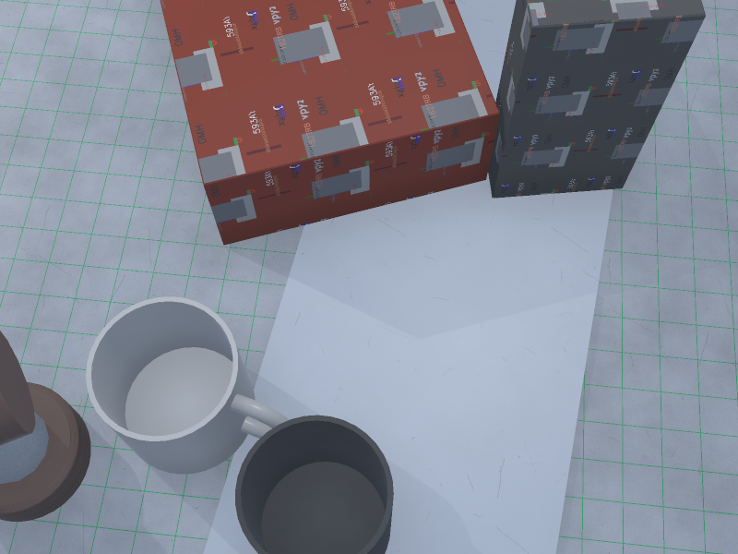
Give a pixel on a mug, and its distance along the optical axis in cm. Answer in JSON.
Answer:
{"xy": [175, 385], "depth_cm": 60.3}

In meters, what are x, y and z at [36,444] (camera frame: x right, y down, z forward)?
(-0.194, 0.097, 0.541)

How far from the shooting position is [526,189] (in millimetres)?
654

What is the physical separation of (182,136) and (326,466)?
0.893 ft

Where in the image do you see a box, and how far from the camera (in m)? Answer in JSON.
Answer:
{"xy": [584, 90], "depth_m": 0.550}

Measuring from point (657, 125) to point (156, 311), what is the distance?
0.391 metres

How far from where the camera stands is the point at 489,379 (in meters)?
0.607

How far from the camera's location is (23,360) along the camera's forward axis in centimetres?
61.8

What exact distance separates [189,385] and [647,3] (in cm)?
35.9

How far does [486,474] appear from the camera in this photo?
0.581 metres

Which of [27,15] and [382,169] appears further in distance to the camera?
[27,15]

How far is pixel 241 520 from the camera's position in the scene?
1.555 ft

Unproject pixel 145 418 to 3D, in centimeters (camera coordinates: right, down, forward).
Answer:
(-14.3, 9.0, 59.4)

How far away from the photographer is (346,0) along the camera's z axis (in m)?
0.630

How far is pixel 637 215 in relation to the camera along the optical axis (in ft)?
2.163

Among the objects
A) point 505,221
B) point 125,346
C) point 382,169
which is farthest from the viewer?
point 505,221

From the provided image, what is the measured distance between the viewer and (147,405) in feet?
1.959

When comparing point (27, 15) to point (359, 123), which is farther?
point (27, 15)

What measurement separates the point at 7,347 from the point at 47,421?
0.081 m
